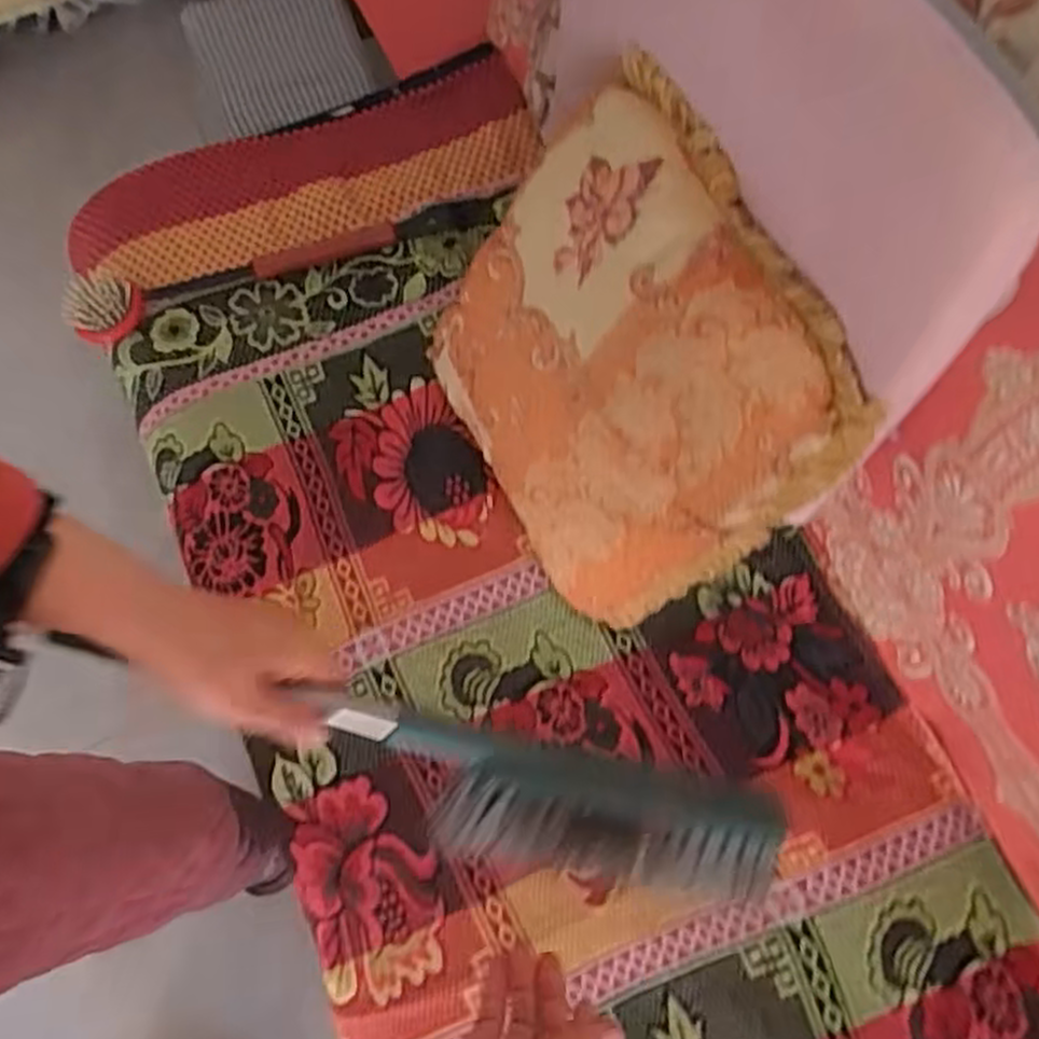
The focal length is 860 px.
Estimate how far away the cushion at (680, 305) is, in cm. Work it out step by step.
Edges: (516, 190), (762, 546)
Actual size: about 34.8 cm
Size in pixels = sqrt((762 - 516)^2 + (546 - 190)^2) = 433 px
Depth = focal length * actual size / size in pixels = 860 * 34.8 / 433 = 69.1 cm
